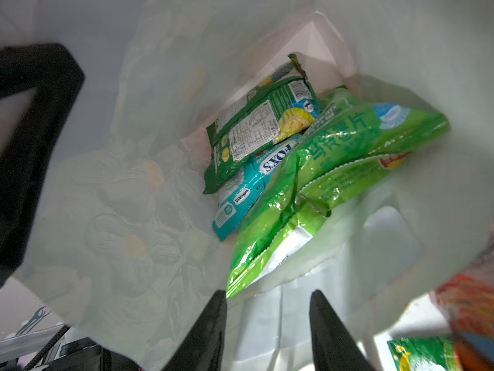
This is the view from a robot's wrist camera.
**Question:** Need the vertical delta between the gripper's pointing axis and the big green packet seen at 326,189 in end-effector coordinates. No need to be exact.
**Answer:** 2 cm up

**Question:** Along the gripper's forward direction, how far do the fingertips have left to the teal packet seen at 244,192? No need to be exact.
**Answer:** ~12 cm

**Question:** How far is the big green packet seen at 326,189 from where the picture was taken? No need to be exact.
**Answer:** ~13 cm

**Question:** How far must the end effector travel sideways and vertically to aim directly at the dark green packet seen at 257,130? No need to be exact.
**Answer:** 1 cm left, 3 cm up

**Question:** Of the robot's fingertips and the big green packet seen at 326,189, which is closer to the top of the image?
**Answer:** the big green packet seen at 326,189

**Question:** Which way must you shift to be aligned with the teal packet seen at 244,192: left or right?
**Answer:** left

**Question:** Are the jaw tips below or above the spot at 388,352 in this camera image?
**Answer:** above

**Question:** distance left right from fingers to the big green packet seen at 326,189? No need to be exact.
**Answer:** 4 cm right

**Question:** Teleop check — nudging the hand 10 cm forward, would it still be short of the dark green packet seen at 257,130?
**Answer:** yes

